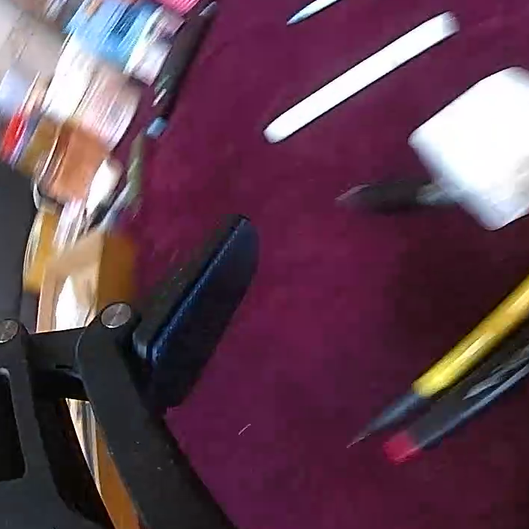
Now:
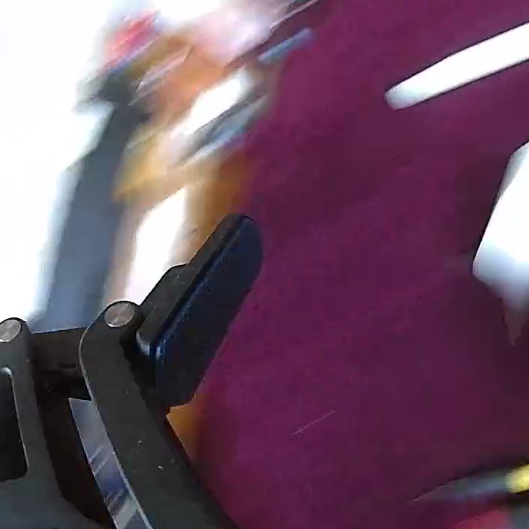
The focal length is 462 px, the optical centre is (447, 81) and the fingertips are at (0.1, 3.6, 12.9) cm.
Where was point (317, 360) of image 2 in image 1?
[238, 368]
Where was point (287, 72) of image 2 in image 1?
[171, 140]
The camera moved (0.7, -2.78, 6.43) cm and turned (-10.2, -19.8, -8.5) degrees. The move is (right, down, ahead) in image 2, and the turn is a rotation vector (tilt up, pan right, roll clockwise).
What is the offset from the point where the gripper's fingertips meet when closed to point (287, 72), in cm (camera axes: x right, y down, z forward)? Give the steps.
Match in image 1: (171, 140)
Lens distortion: too large to triangulate
Estimated depth: about 35.9 cm
Right of the camera: about -12.9 cm
Down from the camera: about -0.8 cm
From the fingertips = (right, down, depth) - fingertips = (-12.9, -0.8, 35.9) - (0.1, 3.6, 12.9) = (-13.0, -4.4, 23.0) cm
Between the fingers? no
